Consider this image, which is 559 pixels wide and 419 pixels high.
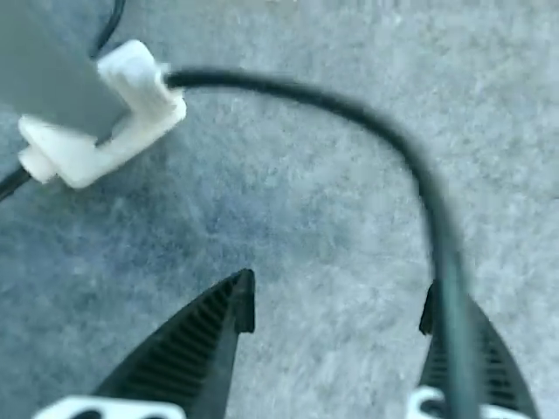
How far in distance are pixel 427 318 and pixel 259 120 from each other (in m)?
0.107

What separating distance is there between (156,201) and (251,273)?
0.214 feet

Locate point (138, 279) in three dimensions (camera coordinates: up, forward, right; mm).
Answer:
(-30, 163, -57)

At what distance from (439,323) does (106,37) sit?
176 mm

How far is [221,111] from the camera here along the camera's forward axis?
0.582 ft

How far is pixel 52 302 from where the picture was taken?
0.521ft

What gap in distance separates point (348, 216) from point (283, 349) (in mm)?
62

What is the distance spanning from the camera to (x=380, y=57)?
0.188m

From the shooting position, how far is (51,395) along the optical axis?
153 millimetres

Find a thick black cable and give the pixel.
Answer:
(402, 143)

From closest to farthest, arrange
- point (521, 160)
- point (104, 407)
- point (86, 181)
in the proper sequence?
point (104, 407)
point (86, 181)
point (521, 160)

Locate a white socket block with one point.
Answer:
[84, 164]

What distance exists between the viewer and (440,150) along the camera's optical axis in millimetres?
183

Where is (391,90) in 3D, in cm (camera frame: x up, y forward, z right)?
(5.4, 18.6, 5.4)

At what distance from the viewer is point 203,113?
17.6 cm

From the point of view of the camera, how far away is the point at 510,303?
173 millimetres

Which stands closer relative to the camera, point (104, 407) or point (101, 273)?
point (104, 407)

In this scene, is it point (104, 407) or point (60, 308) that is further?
point (60, 308)

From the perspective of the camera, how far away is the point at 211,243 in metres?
0.167
